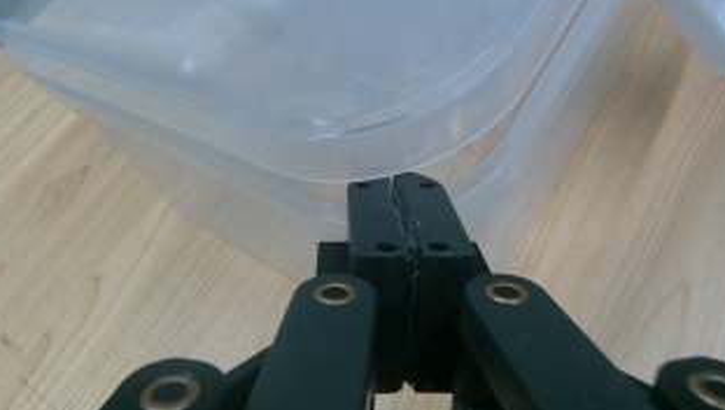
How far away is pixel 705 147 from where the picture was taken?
21.7 centimetres

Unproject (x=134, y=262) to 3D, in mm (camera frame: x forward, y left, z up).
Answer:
(244, 112, -28)

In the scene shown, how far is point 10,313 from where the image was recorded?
242mm

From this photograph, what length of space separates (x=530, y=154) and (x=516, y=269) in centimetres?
5.8

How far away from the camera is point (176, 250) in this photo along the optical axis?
0.794 ft

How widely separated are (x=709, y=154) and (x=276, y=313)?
0.196 meters

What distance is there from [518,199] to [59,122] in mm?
278

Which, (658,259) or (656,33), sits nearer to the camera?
(658,259)

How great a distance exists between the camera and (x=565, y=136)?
0.234 meters

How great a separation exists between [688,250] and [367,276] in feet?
0.544

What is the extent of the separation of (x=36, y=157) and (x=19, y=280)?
0.086m

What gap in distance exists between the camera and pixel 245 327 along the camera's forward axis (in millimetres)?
214

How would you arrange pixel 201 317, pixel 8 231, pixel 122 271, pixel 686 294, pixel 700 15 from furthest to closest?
pixel 8 231
pixel 122 271
pixel 201 317
pixel 686 294
pixel 700 15

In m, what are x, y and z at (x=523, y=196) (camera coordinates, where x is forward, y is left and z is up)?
(0.222, -0.070, 0.003)

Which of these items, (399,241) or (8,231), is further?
(8,231)

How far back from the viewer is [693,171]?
21.3 centimetres

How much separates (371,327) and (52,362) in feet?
0.705

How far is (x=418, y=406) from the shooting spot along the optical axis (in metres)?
0.183

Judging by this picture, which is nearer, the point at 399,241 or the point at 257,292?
the point at 399,241

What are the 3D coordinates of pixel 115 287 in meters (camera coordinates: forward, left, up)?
(0.238, 0.118, -0.040)

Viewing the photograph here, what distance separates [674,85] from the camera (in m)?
0.238

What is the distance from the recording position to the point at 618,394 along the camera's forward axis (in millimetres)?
57

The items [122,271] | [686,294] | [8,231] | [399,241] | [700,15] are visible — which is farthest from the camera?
[8,231]
